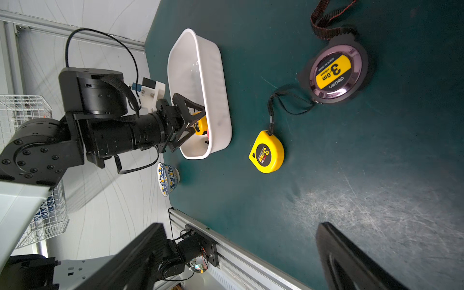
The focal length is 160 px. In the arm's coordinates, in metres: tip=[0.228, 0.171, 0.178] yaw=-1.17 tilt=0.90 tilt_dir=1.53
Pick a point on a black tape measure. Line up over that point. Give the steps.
Black tape measure: pixel (332, 76)
Going straight down, the gripper lands at: (339, 173)
Gap right in the picture ≈ -0.001 m
Gap up in the picture ≈ 0.105 m
Picture right, in the arm's axes = (cos(yaw), sin(yaw)) = (cos(-1.17), sin(-1.17)) = (0.390, -0.921)
Picture up, in the arm's axes = (-sin(yaw), cos(yaw)) = (0.921, 0.390)
Move = gap right * picture right + gap up * picture up = -0.001 * (0.390, -0.921) + 0.105 * (0.921, 0.390) = (0.096, 0.042) m
Target = tip + move = (0.228, 0.171) + (0.096, 0.042) = (0.324, 0.213) m
Distance to move = sqrt(0.096^2 + 0.042^2) = 0.105 m
Lined up to begin with (within 0.02 m)? 0.105 >= 0.02, so no
